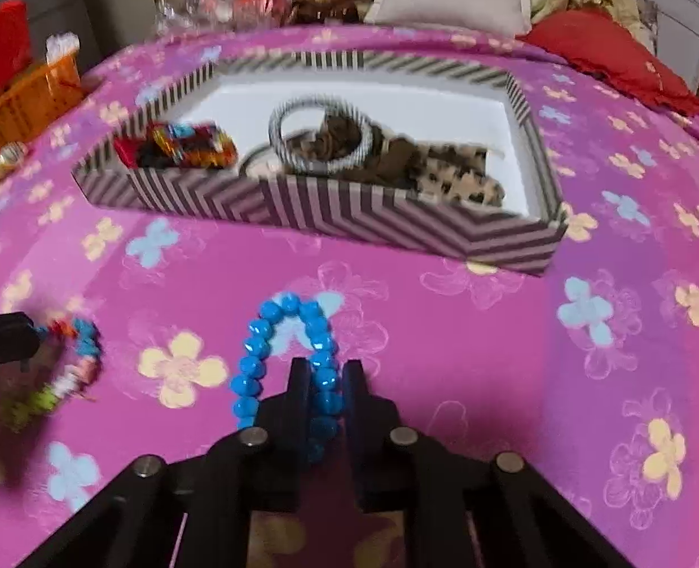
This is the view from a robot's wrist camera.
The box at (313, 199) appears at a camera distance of 15.8 centimeters.
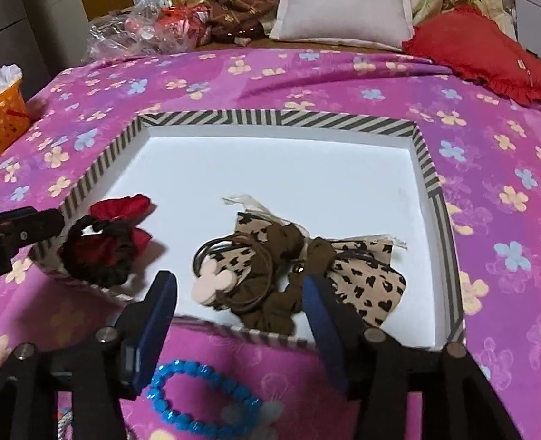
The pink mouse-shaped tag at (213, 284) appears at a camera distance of 18.6 centimeters.
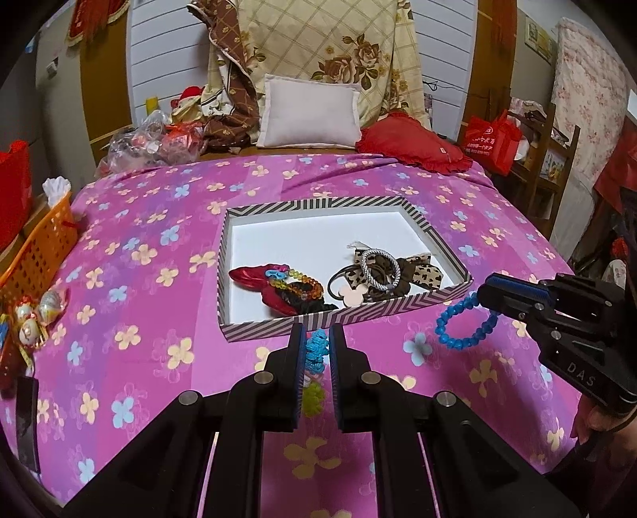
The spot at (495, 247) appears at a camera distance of 40.9 centimeters.
